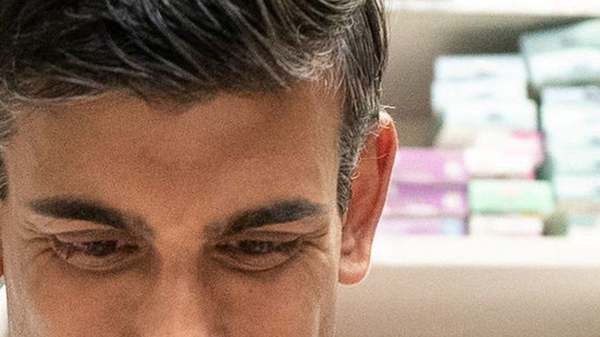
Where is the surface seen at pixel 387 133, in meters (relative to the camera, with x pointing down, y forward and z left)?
(-0.02, 1.24, -0.06)

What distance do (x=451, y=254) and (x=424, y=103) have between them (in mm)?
476

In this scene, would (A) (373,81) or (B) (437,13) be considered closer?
(A) (373,81)

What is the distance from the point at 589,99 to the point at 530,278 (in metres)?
0.27

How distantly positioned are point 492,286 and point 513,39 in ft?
1.24

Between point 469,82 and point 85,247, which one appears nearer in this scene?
point 85,247

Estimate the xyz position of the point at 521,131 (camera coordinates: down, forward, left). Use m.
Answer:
(-0.05, 2.55, -0.31)

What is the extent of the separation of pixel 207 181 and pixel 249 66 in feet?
0.23

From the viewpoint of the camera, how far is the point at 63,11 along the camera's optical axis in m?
1.02

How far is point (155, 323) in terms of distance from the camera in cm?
103

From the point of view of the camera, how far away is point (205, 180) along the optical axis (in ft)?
3.35

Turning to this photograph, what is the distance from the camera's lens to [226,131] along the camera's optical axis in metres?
1.03

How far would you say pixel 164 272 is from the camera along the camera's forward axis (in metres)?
1.03

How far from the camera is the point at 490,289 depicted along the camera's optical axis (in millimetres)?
2582

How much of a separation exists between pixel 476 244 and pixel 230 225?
4.77 ft

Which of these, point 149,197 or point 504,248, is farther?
point 504,248

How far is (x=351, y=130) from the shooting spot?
1.15 meters

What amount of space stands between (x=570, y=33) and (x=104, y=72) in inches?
64.6

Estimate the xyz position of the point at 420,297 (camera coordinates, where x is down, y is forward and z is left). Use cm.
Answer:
(19, 260, -18)

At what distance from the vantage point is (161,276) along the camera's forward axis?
3.39ft

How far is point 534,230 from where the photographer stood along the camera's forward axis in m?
2.51
